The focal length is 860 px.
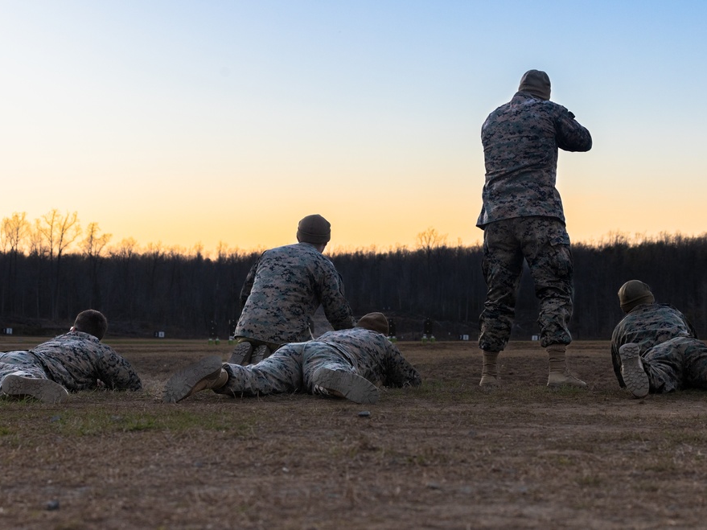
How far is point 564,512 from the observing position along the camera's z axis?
252 cm

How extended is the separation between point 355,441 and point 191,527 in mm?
1551

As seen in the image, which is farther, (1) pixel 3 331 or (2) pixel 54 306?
(2) pixel 54 306

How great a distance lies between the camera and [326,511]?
8.32 feet

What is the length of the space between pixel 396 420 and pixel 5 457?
6.59 ft

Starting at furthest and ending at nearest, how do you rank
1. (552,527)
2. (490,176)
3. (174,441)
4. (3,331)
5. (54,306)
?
(54,306), (3,331), (490,176), (174,441), (552,527)

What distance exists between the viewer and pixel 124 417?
4847 mm

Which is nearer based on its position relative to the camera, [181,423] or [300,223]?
[181,423]

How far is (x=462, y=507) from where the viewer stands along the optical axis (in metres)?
2.60

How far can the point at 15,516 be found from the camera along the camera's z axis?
2.53 m

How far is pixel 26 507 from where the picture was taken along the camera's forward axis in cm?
265

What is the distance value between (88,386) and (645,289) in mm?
5026

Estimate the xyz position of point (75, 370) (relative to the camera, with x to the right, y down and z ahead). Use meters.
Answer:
(-2.27, 0.86, 7.03)

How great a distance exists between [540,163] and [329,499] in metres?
5.18

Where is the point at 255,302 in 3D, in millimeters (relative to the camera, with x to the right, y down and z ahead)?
(-829, 319, 7247)

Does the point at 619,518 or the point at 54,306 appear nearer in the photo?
the point at 619,518

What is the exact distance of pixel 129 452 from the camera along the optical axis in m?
3.64

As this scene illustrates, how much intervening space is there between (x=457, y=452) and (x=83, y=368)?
174 inches

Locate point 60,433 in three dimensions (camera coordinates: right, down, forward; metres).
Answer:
(-1.45, 0.83, 4.27)

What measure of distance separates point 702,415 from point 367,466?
2813 mm

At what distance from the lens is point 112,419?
4.75m

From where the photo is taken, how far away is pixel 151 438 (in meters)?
4.00

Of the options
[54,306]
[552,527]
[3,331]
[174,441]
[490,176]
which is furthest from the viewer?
[54,306]
